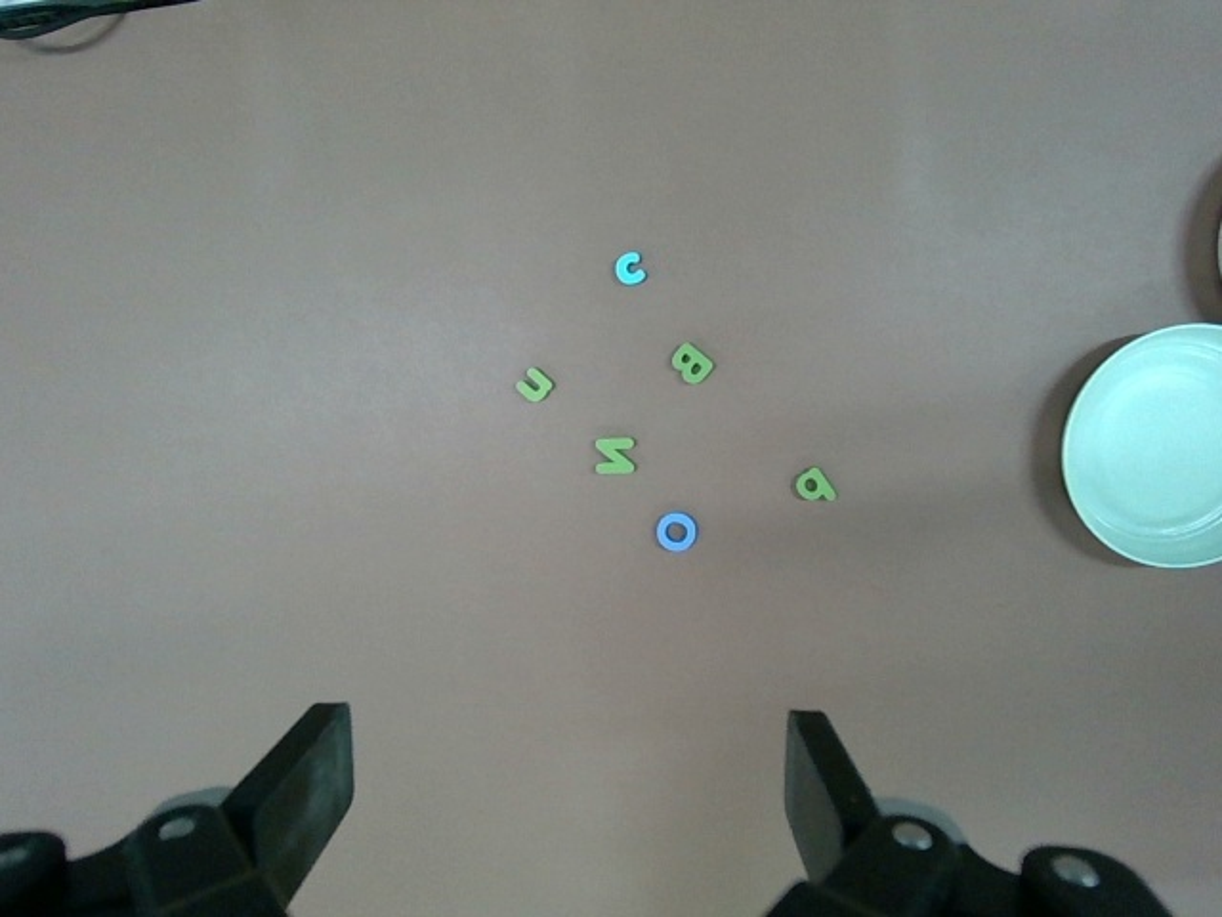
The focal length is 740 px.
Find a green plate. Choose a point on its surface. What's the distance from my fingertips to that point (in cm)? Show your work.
Where the fingertips would meet: pixel (570, 746), depth ~ 16.4 cm
Green plate: pixel (1142, 428), depth ~ 61.5 cm
Forward = object depth - fingertip depth = 61.5 - 16.4 = 45.1 cm
Right of the fingertips ~ 45.1 cm
Down from the fingertips ~ -9.4 cm
Straight-line distance = sqrt(forward**2 + right**2 + down**2) = sqrt(45.1**2 + 45.1**2 + (-9.4)**2) = 64.5 cm
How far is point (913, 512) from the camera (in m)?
0.629
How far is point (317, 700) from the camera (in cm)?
65.2
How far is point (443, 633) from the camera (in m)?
0.645
